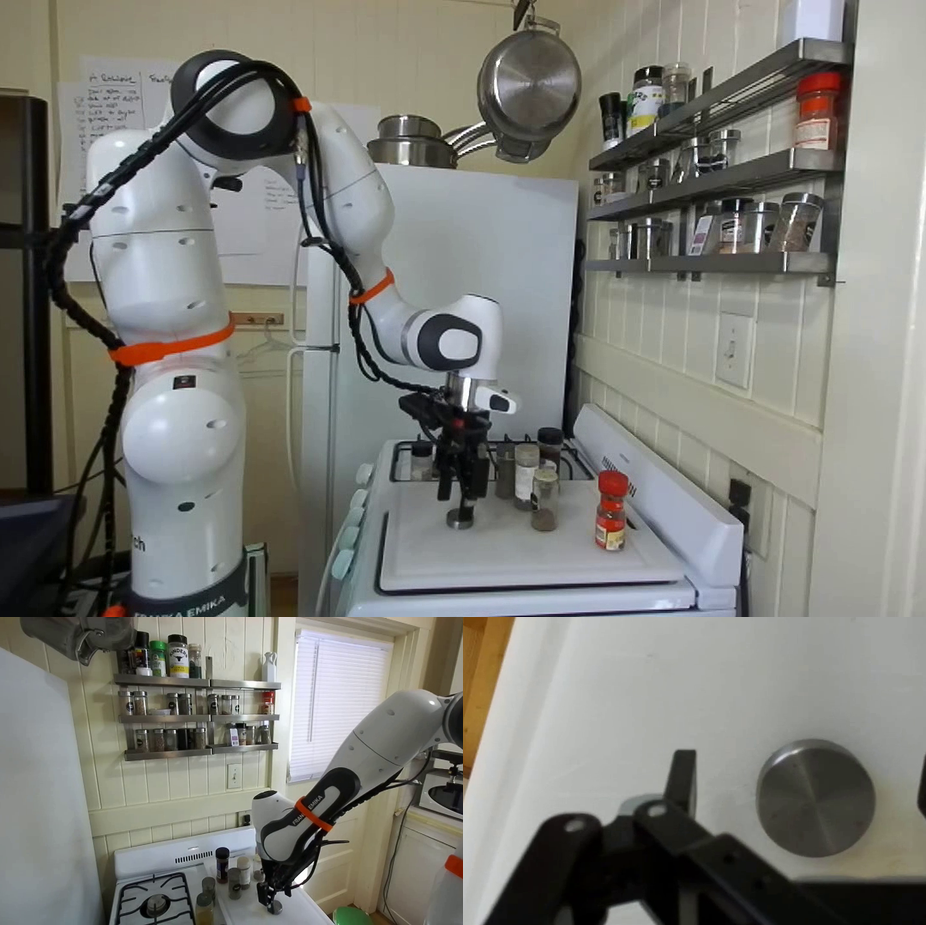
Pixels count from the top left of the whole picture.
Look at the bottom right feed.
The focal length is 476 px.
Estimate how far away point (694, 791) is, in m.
0.139
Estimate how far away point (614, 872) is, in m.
0.113
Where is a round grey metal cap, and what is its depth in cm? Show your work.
Pixel: (816, 799)
Opposite edges: (756, 798), (875, 798)
Size in pixels = 875 - 756 = 119 px
Physical size ≈ 4.4 cm
Depth = focal length * physical size / size in pixels = 476 * 4.4 / 119 = 17.6 cm
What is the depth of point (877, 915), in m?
0.086
